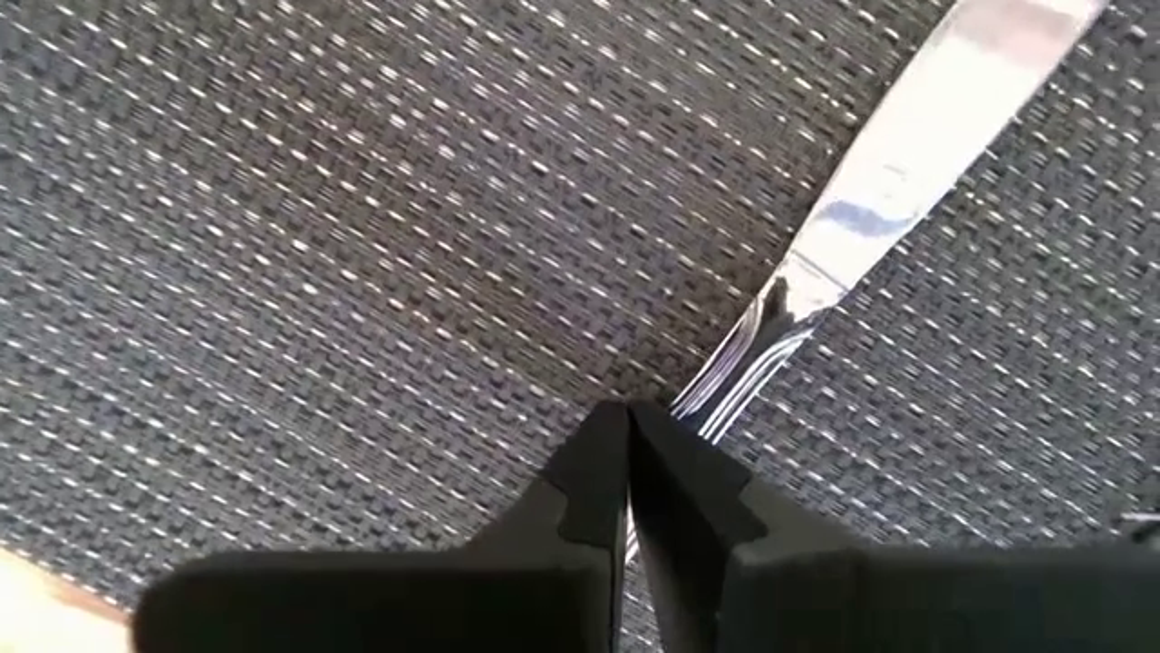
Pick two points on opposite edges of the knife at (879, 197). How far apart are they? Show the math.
Physical size ≈ 1.8 cm
Endpoints: (840, 163), (912, 226)
Apparent size = sqrt((912 - 840)^2 + (226 - 163)^2) = 96 px
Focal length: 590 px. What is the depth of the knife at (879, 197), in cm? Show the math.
Distance from the camera = focal length * physical size / apparent size = 590 * 1.8 / 96 = 11.1 cm
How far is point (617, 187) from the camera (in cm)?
10.7
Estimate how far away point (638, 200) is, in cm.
10.7
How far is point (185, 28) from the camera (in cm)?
10.4
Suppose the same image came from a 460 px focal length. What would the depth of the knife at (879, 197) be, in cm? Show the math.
Distance from the camera = focal length * physical size / apparent size = 460 * 1.8 / 96 = 8.6 cm
